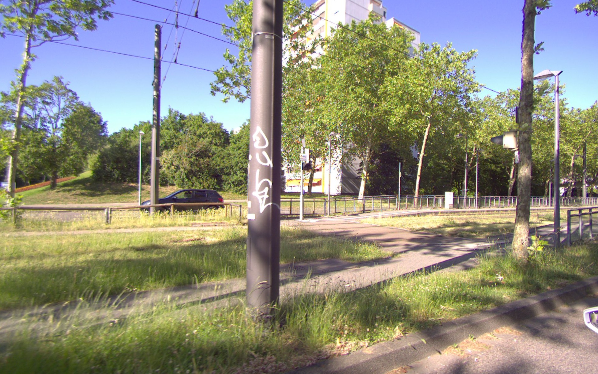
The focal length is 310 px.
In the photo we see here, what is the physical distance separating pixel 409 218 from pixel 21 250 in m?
14.2

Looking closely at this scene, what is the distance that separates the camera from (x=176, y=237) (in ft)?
28.6

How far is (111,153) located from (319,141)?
2396 cm

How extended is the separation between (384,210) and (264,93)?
16.1 m

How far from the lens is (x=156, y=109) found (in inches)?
531

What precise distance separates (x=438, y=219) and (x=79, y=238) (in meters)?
13.6

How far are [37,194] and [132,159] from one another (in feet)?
30.6

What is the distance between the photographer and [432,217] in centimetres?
1590

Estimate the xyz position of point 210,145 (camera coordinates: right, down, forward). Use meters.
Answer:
(-12.42, -5.67, 41.70)

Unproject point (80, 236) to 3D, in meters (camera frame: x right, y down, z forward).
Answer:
(-6.05, 1.24, 8.41)

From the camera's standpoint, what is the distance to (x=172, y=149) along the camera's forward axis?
37392 mm

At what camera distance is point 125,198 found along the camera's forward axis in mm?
31091

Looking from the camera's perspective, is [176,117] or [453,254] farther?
[176,117]

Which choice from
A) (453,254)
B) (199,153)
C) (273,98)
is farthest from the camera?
(199,153)

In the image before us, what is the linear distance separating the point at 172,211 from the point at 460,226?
38.6 feet

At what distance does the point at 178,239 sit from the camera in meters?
8.38

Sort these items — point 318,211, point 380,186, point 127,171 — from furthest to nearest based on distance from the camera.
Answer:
point 380,186
point 127,171
point 318,211

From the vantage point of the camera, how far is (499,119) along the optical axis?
27.0 m

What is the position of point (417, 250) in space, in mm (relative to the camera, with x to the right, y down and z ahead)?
(2696, 1357, 7109)

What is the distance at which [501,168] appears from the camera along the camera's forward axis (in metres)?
61.8

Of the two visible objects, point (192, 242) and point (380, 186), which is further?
point (380, 186)

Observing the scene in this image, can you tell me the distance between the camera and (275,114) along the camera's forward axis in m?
2.94

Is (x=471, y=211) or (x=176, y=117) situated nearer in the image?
(x=471, y=211)
